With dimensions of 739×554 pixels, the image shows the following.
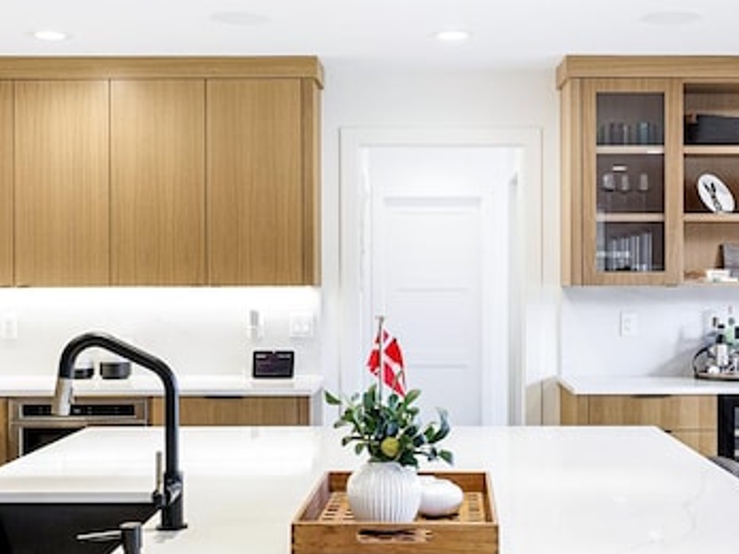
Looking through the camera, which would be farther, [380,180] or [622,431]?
[380,180]

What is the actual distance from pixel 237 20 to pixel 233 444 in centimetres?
198

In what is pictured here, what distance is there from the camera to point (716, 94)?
199 inches

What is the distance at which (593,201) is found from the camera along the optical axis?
4853 millimetres

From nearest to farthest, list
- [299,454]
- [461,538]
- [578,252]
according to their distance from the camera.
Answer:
[461,538] → [299,454] → [578,252]

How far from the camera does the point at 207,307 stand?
5219mm

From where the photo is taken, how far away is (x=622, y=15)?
4.09 meters

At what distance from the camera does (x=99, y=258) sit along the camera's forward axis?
497 cm

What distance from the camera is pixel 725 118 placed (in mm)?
4875

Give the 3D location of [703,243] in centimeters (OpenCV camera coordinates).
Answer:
(168, -17, 512)

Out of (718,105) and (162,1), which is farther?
(718,105)

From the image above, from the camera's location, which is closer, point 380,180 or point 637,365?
point 637,365

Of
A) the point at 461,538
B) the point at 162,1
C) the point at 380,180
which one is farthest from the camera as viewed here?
the point at 380,180

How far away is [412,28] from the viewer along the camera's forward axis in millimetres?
4342

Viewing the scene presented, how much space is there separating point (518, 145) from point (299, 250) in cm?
125

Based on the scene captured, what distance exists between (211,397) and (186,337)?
0.67 m

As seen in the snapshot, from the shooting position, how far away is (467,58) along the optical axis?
492 cm

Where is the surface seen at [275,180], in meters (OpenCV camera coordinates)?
(-0.44, -0.46, 4.90)

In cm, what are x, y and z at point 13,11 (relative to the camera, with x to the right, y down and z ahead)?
(-139, -104, 413)

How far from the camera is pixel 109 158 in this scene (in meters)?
4.96

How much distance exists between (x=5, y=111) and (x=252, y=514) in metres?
3.48

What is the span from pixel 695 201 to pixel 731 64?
677 mm

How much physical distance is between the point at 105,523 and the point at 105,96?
3.06 m
